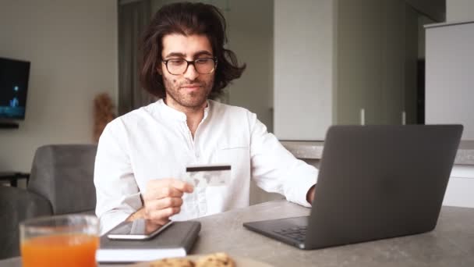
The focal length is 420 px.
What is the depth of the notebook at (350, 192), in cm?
74.5
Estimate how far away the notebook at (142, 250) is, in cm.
64.1
